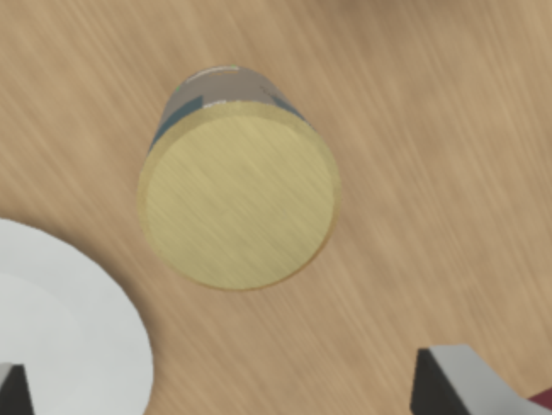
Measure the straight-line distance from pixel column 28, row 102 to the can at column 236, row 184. 15.3cm
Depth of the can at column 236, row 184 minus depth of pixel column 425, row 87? -11.1cm
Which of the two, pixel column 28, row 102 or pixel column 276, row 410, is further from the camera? Pixel column 276, row 410
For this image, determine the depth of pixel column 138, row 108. 25.8cm
